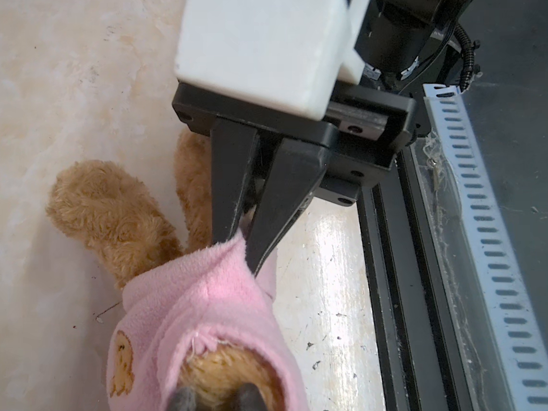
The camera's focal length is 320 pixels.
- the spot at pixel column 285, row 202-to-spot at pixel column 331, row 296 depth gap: 16 centimetres
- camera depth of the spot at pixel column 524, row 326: 31 centimetres
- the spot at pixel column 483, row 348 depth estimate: 29 centimetres
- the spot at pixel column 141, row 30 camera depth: 40 centimetres
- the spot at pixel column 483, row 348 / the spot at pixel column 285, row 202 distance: 25 centimetres
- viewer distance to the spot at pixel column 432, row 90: 41 centimetres
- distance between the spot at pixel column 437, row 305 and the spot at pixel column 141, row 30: 44 centimetres
